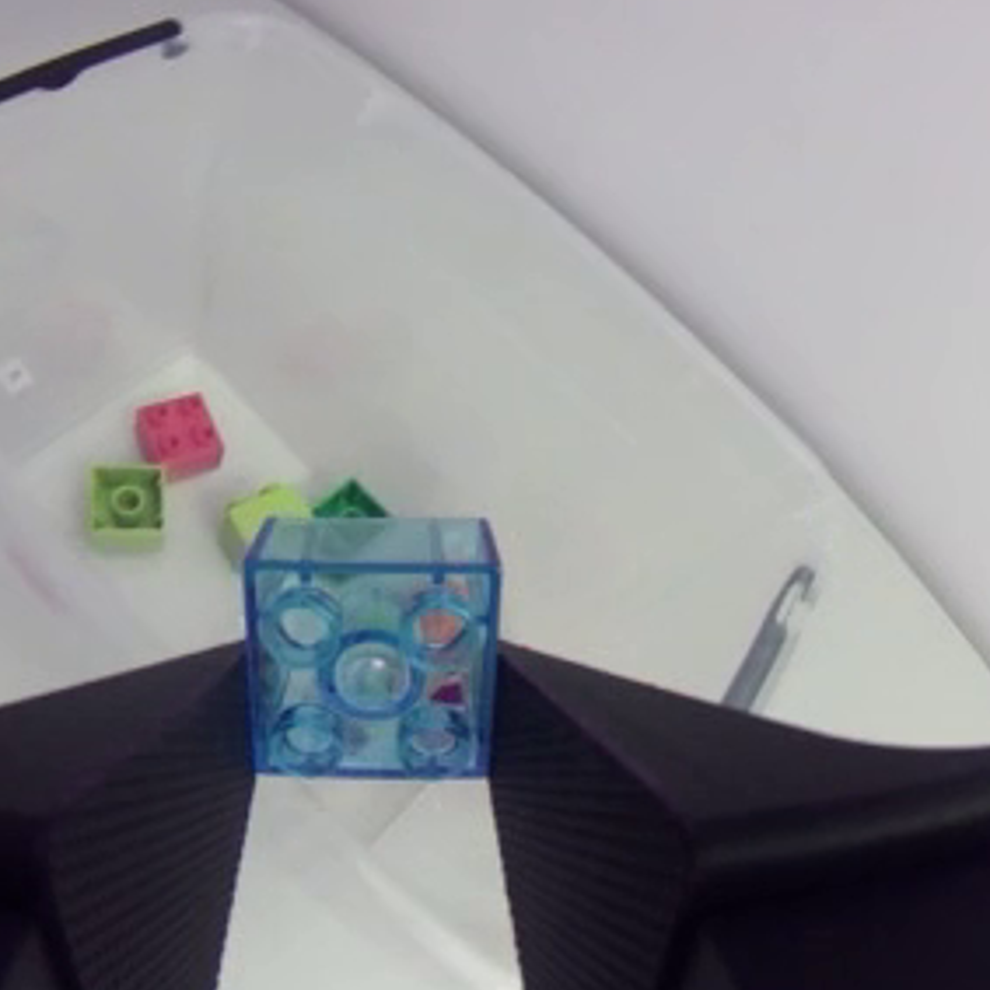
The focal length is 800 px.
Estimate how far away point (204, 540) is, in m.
0.35
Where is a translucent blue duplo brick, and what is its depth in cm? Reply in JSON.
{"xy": [369, 648], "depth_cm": 9.4}
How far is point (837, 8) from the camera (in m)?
0.34
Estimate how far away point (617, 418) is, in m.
0.26
